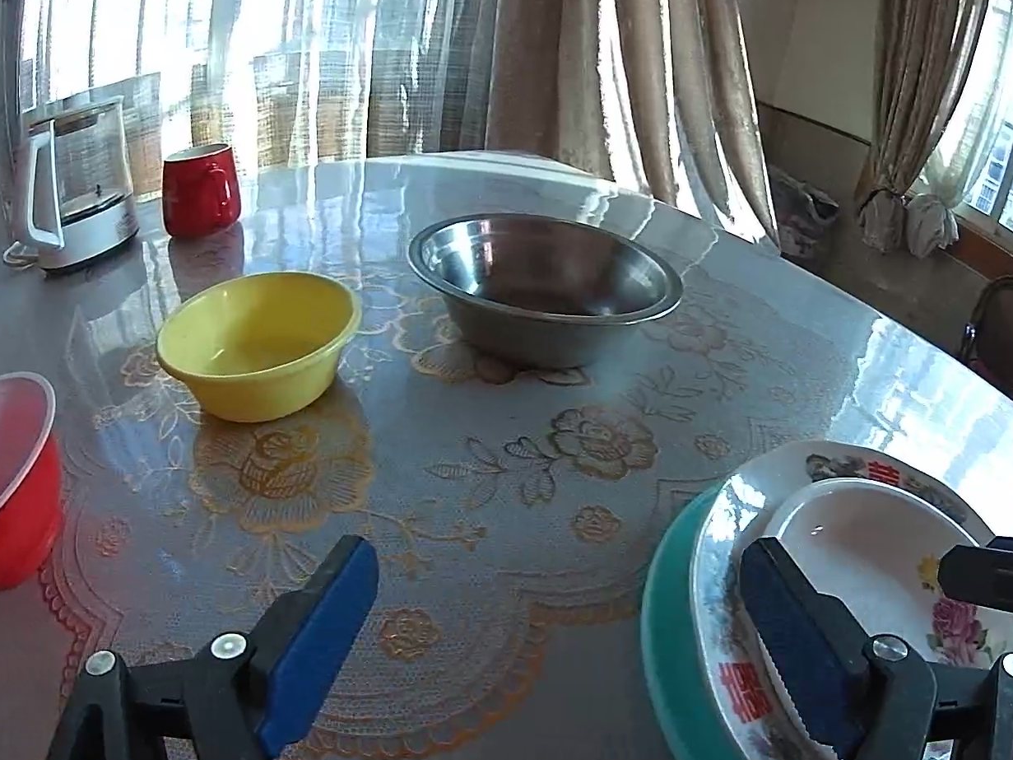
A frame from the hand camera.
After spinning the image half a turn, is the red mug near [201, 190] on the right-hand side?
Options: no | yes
yes
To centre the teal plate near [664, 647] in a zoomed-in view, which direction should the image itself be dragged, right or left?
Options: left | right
left
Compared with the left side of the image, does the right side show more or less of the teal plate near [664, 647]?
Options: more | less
more
